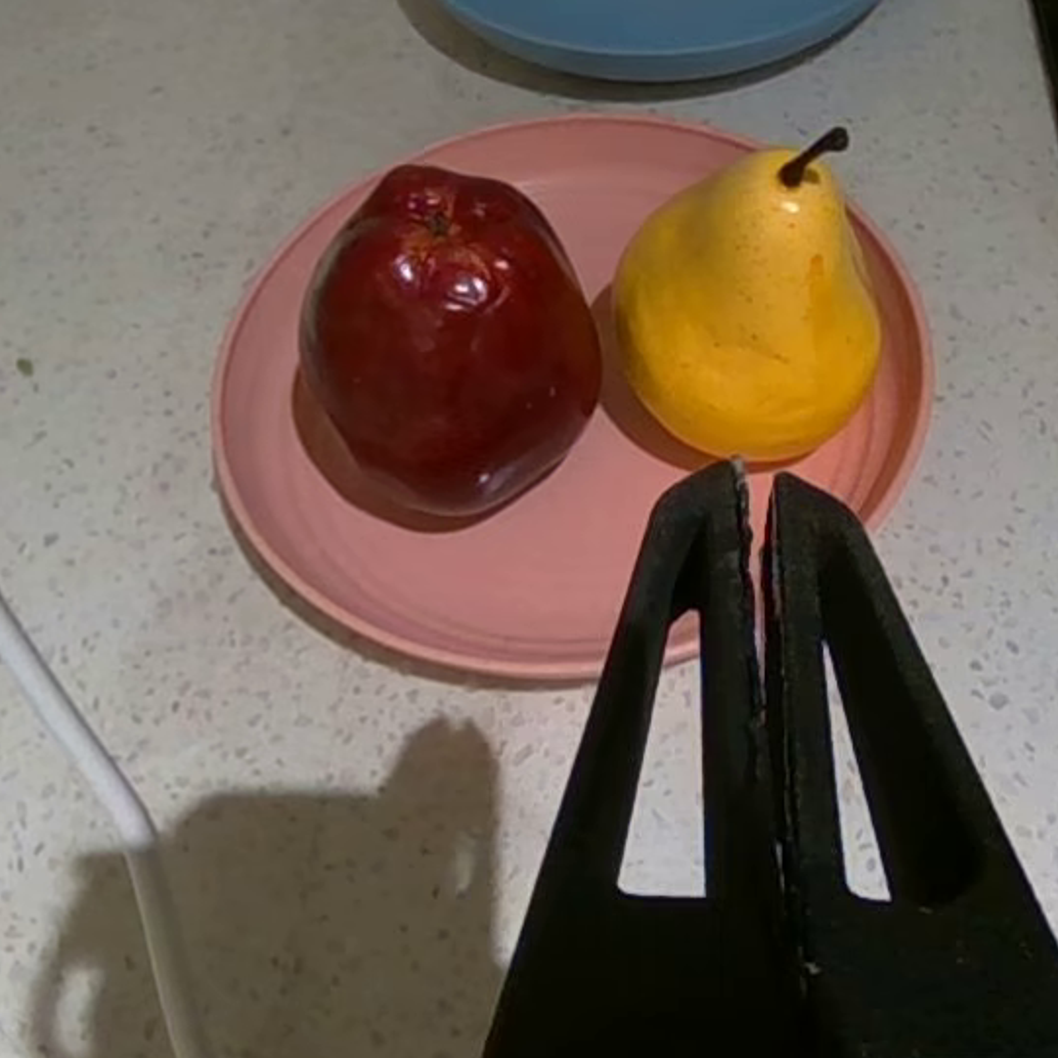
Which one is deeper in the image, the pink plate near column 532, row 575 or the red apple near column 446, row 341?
pink plate
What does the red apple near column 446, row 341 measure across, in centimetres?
6.8
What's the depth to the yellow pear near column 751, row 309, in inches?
11.6
